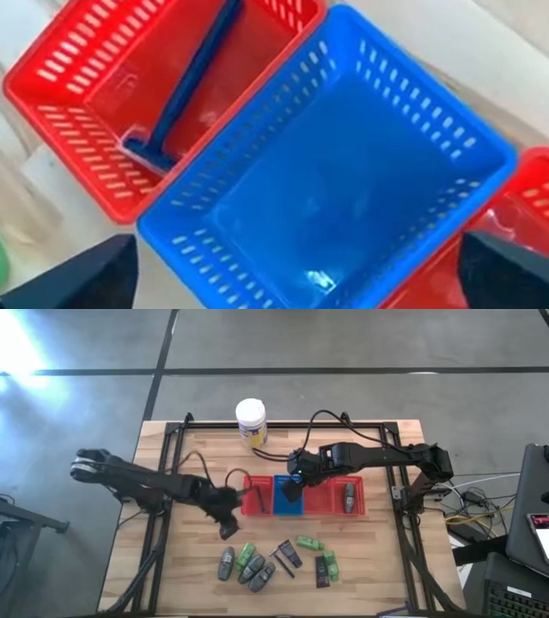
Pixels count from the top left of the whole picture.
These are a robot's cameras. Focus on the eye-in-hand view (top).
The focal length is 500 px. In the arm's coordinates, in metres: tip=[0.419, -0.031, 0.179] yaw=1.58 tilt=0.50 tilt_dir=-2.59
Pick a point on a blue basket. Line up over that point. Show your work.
Blue basket: at (242, 271)
Going straight down, the gripper lands at: (370, 230)
Error right in the picture: about -0.071 m
Error up in the picture: about -0.023 m
Picture right, in the arm's axes = (cos(yaw), sin(yaw)) = (cos(1.58), sin(1.58)) = (-0.009, 1.000)
Picture up, in the arm's axes = (-sin(yaw), cos(yaw)) = (-1.000, -0.009)
Move = error right * picture right + error up * picture up = -0.071 * (-0.009, 1.000) + (-0.023) * (-1.000, -0.009) = (0.024, -0.071) m
Goal = tip + move = (0.419, -0.031) + (0.024, -0.071) = (0.443, -0.102) m
Length of the move = sqrt(0.024^2 + (-0.071)^2) = 0.075 m
Already lined up (within 0.02 m)? 0.075 >= 0.02, so no
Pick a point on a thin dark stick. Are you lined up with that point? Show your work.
Thin dark stick: at (185, 92)
Going straight down, the gripper lands at: (370, 230)
Error right in the picture: about -0.104 m
Error up in the picture: about 0.080 m
Picture right, in the arm's axes = (cos(yaw), sin(yaw)) = (cos(1.58), sin(1.58)) = (-0.009, 1.000)
Picture up, in the arm's axes = (-sin(yaw), cos(yaw)) = (-1.000, -0.009)
Move = error right * picture right + error up * picture up = -0.104 * (-0.009, 1.000) + 0.080 * (-1.000, -0.009) = (-0.079, -0.105) m
Goal = tip + move = (0.419, -0.031) + (-0.079, -0.105) = (0.340, -0.136) m
Length of the move = sqrt((-0.079)^2 + (-0.105)^2) = 0.131 m
Lined up (within 0.02 m)? 0.131 >= 0.02, so no
